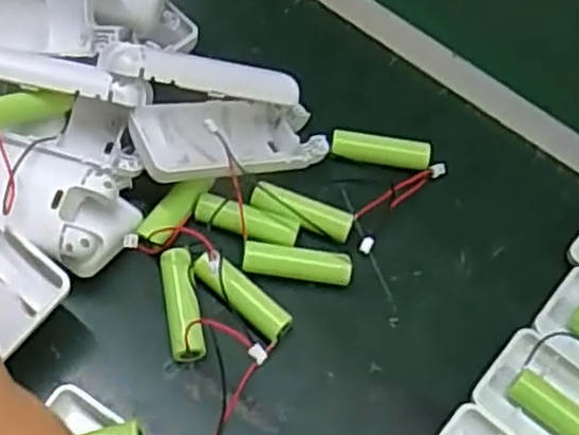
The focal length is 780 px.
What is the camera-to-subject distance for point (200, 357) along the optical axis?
1.110 feet

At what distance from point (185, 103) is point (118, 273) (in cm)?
8.9

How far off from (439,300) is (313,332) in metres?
0.06

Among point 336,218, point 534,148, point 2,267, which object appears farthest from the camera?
point 534,148

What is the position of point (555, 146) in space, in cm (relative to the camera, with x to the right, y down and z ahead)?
(14.0, -3.8, 42.3)

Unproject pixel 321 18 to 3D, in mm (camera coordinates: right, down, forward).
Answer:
(19, -116, 453)

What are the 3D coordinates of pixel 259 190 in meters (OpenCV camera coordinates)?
(-0.014, -0.013, 0.371)

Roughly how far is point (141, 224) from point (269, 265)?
63mm

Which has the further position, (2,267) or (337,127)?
(337,127)

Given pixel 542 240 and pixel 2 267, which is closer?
pixel 2 267

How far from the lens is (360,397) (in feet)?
1.11

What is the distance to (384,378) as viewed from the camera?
1.131ft

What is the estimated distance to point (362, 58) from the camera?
438 millimetres

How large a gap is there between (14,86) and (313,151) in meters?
0.15

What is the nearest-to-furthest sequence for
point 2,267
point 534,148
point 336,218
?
point 2,267 < point 336,218 < point 534,148

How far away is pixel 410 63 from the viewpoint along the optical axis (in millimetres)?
443

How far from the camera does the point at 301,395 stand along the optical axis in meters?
0.34

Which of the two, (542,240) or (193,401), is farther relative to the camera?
(542,240)

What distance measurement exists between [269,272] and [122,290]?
0.07 m

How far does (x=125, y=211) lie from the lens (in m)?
0.36

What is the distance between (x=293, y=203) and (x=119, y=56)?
105 mm

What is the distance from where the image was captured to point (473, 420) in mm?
329

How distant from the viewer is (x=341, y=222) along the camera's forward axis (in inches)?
14.65
